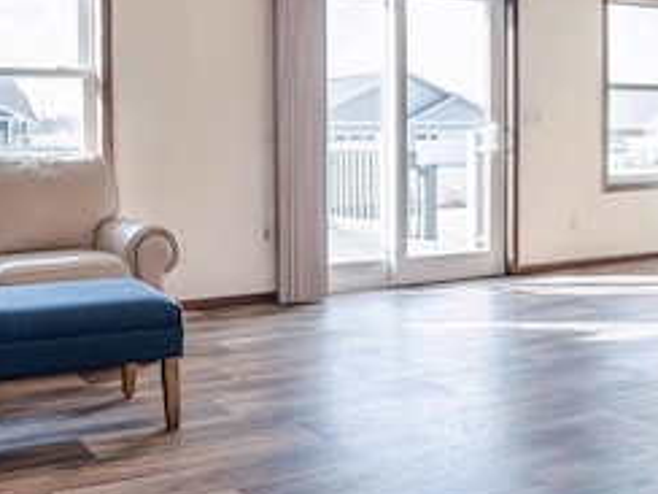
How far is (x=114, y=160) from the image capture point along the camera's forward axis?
467 cm

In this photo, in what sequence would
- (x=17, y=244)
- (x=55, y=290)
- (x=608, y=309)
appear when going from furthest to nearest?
1. (x=608, y=309)
2. (x=17, y=244)
3. (x=55, y=290)

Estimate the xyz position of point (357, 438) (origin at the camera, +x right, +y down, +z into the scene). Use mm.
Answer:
(78, 636, 3104)

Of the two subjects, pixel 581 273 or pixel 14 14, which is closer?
pixel 14 14

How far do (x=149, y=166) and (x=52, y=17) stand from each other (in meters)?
0.98

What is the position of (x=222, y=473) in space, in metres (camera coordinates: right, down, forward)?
(-0.34, 0.68, 2.76)

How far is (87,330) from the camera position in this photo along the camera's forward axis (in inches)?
114

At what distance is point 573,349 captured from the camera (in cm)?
439

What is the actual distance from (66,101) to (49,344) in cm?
215

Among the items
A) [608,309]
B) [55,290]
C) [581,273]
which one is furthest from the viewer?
[581,273]

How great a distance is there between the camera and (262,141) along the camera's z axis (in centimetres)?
520

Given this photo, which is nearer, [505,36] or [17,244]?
[17,244]

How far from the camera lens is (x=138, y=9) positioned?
4.66m

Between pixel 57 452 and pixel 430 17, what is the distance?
405 centimetres

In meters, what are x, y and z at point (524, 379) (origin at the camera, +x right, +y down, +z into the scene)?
(0.79, 0.53, 3.87)

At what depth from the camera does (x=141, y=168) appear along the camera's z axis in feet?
15.7

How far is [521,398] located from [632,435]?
1.55 feet

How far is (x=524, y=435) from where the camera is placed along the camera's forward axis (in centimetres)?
319

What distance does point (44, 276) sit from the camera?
3663 mm

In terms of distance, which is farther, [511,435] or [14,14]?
[14,14]

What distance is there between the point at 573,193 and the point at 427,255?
140cm

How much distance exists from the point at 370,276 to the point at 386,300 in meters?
0.46

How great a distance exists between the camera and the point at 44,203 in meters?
4.13
